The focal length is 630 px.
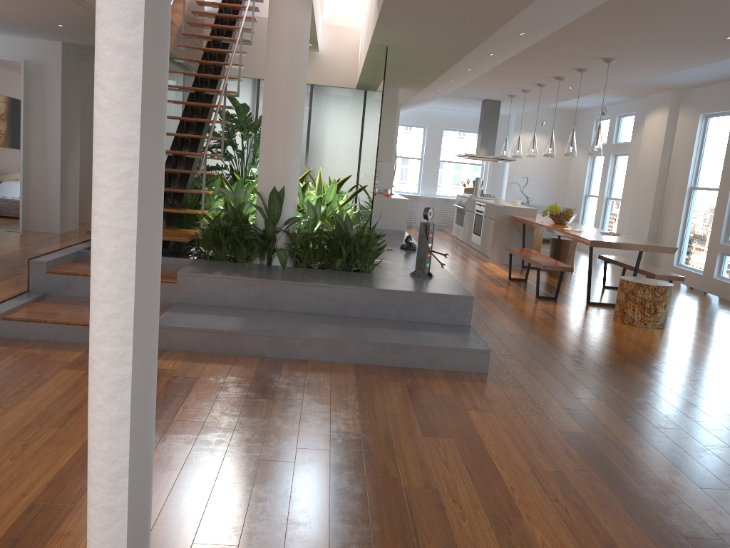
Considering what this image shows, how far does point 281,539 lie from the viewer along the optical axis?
6.75 feet

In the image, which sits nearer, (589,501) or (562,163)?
(589,501)

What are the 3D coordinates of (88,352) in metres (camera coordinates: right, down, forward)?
(-1.61, 0.46, 3.67)

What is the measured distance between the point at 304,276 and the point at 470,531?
2.73 m

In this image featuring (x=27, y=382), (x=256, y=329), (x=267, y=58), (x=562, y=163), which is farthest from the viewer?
(x=562, y=163)

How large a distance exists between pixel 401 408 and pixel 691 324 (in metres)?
4.11

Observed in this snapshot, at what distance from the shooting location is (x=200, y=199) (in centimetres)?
595

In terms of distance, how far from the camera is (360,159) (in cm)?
898

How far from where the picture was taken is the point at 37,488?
7.27 ft

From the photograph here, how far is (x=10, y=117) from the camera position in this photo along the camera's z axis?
7.69m

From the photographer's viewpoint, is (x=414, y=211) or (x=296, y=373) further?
(x=414, y=211)

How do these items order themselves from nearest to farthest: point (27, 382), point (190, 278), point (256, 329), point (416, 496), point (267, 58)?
point (416, 496)
point (27, 382)
point (256, 329)
point (190, 278)
point (267, 58)

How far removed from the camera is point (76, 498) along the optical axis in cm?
218

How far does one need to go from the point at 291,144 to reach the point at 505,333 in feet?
7.38

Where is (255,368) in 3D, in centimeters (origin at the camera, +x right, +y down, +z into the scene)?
(-64, 55, 367)

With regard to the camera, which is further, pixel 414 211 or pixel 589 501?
pixel 414 211

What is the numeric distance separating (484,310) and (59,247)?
15.5 ft

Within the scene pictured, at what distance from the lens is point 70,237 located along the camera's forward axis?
7856mm

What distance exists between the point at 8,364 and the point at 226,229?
1.96m

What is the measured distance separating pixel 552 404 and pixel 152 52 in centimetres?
309

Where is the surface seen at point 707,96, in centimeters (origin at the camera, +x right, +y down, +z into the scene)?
(465, -240, 858)

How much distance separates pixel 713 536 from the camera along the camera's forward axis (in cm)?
232

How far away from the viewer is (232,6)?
779 centimetres
